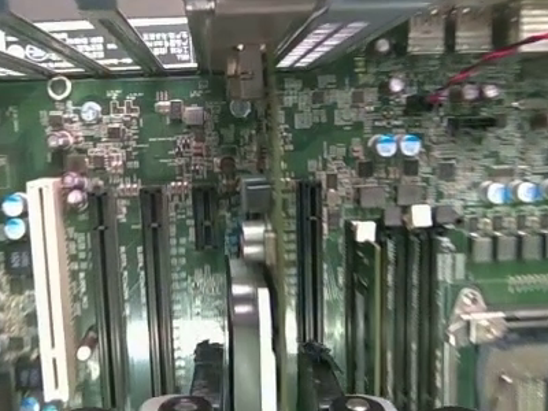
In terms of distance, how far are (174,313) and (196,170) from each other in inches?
2.32

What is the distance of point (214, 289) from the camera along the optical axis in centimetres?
21.9

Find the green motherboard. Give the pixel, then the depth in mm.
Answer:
(140, 134), 208 mm

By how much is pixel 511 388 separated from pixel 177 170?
16.9cm

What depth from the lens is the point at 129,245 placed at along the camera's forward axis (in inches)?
8.37

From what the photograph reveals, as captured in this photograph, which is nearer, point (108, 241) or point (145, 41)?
point (145, 41)

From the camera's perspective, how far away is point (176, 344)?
0.722 feet

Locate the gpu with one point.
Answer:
(252, 326)

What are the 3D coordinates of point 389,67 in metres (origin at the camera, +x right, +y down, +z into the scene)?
(0.045, -0.054, 0.215)

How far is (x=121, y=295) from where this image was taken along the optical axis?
0.214 metres

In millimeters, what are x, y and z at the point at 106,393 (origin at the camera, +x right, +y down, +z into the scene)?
(-69, 77, 218)

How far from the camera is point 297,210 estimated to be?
0.216m

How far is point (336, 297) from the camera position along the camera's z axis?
0.225 meters

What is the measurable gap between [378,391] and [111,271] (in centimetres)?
12.1

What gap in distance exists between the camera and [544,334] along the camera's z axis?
0.236 metres

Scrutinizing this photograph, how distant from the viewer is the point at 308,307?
221 mm

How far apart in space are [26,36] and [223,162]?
10.0 centimetres

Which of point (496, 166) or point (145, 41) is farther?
point (496, 166)

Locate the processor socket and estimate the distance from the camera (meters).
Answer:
(530, 360), 0.237 meters

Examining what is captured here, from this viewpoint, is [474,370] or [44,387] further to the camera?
[474,370]
